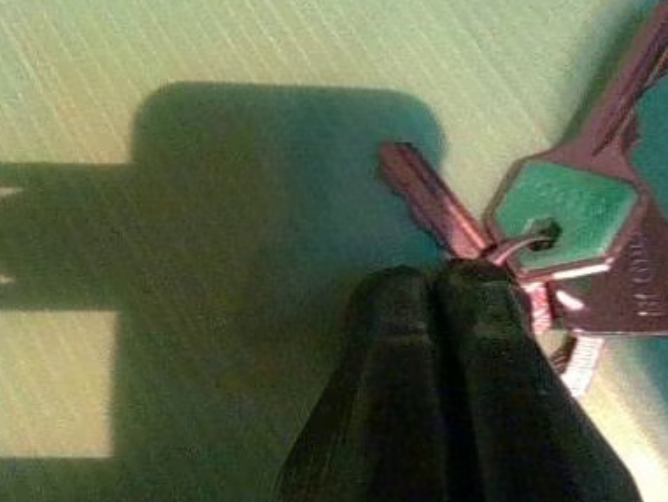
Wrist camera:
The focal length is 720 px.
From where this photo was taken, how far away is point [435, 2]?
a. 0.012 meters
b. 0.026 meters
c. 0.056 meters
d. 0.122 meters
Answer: d
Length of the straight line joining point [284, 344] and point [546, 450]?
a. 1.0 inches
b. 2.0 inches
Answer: b
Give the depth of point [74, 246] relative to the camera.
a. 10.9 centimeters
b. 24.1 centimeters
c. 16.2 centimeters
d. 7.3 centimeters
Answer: a
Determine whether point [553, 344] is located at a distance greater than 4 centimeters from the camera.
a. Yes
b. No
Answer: a
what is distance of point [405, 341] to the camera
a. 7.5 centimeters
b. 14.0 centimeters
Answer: a
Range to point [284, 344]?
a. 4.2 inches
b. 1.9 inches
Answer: a
